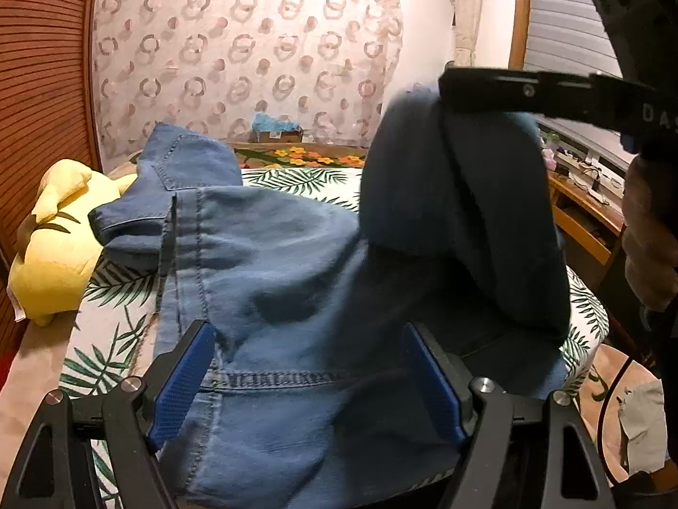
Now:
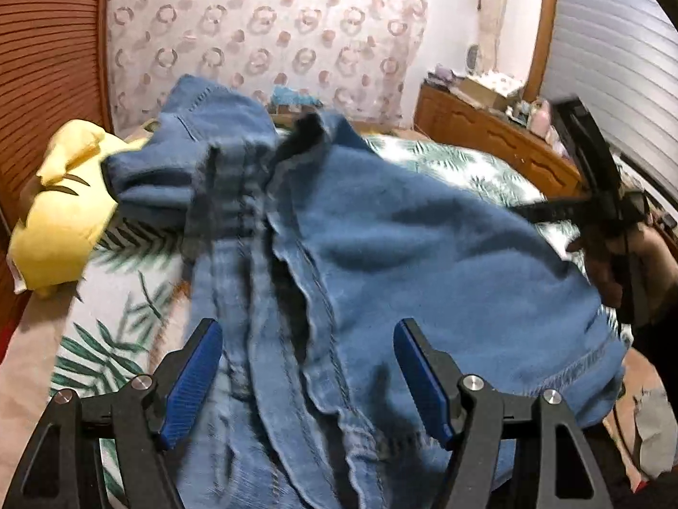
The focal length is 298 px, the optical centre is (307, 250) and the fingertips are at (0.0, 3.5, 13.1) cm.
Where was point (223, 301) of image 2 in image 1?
[185, 318]
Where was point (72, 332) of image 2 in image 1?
[72, 354]
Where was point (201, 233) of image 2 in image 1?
[169, 268]
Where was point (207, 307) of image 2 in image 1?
[174, 325]
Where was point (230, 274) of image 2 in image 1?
[191, 296]
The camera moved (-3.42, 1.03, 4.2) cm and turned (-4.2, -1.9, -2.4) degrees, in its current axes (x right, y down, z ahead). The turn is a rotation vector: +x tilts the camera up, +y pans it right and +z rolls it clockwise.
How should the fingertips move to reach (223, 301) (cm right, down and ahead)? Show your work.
Match in image 1: (185, 318)
Lens distortion: too large to triangulate
Depth ≈ 13.0 cm
Right of the camera ≈ -3.8 cm
Down from the camera ≈ 2.3 cm
From the fingertips = (right, down, depth) − fingertips = (-3.8, 2.3, 13.0) − (0.0, 3.5, 13.1) = (-3.8, -1.2, -0.1) cm
Is that point where the fingertips would close? maybe
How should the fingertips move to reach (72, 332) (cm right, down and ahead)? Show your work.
Match in image 1: (72, 354)
Lens distortion: too large to triangulate
Depth ≈ 13.7 cm
Right of the camera ≈ -14.7 cm
Down from the camera ≈ 5.1 cm
From the fingertips = (right, down, depth) − fingertips = (-14.7, 5.1, 13.7) − (0.0, 3.5, 13.1) = (-14.7, 1.6, 0.6) cm
Is that point where the fingertips would close? no
